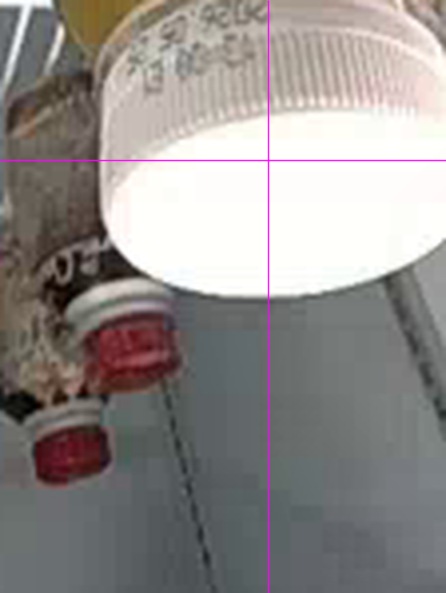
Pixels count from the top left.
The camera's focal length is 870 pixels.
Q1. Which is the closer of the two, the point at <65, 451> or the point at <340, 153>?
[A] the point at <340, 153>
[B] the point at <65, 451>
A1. A

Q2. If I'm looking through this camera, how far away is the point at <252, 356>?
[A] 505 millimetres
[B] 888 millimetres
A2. A

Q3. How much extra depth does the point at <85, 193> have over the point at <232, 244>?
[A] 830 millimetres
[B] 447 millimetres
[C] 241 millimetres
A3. C

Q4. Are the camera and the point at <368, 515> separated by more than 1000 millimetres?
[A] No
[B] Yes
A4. A

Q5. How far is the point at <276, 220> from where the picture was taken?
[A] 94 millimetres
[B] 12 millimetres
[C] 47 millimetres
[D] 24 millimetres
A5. A

